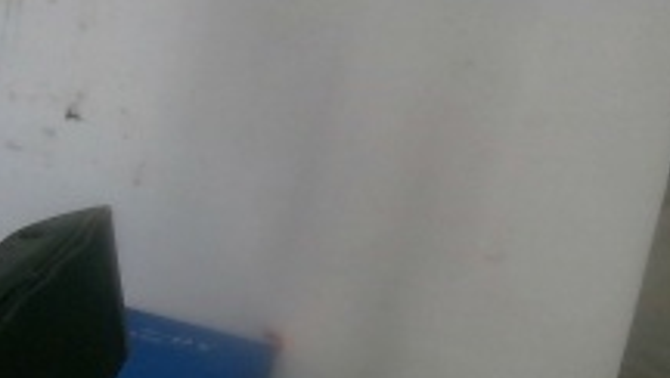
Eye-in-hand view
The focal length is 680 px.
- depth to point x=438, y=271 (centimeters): 28.3
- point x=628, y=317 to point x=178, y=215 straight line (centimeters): 19.7
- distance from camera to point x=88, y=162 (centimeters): 30.6
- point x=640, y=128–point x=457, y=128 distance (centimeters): 7.4
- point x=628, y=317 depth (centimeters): 27.3
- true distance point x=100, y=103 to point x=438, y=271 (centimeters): 16.6
